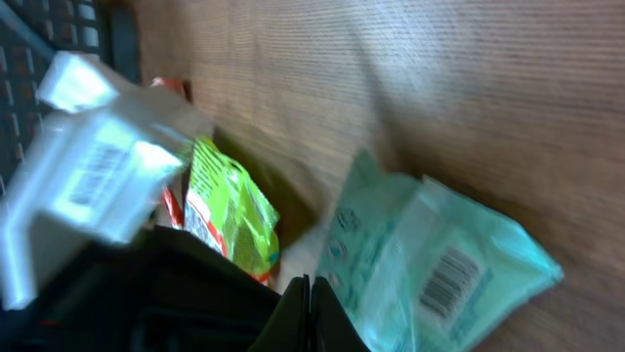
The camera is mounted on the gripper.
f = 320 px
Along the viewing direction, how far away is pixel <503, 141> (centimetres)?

The depth is 11.4 centimetres.

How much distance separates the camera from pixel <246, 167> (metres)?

Looks like 0.252 metres.

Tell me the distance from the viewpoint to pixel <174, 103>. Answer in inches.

Its depth is about 4.1 inches.

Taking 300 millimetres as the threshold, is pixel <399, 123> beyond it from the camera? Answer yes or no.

no

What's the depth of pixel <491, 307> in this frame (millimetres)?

105 millimetres, roughly.

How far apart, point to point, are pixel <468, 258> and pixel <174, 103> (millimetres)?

I get 115 millimetres.

